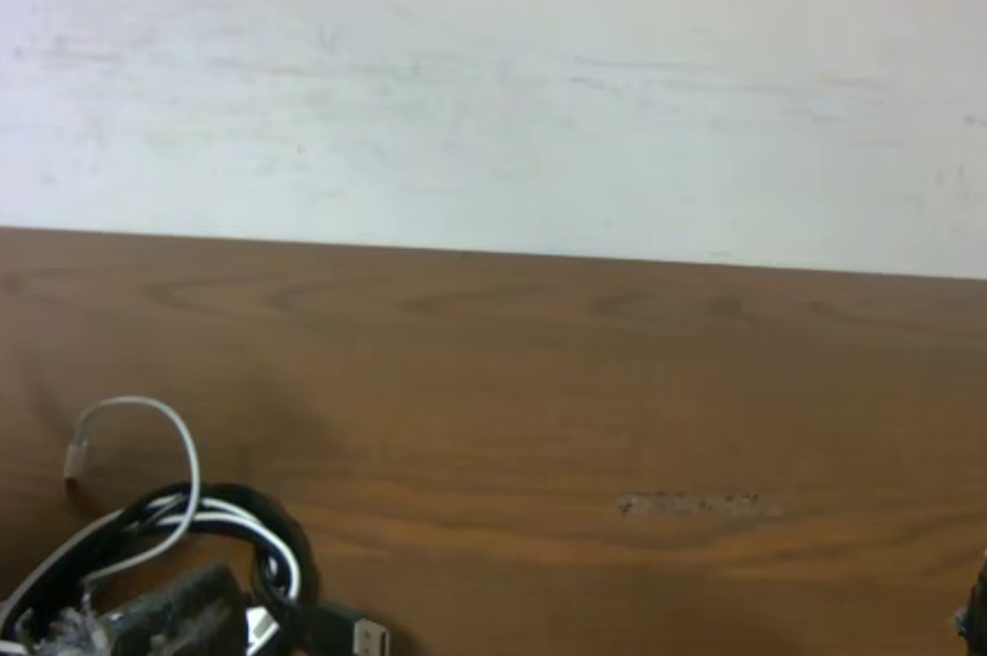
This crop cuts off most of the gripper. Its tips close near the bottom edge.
[INFO] hand move to the black USB plug at pixel column 362, row 646 (millimetres): left by 82; down by 119; forward by 118
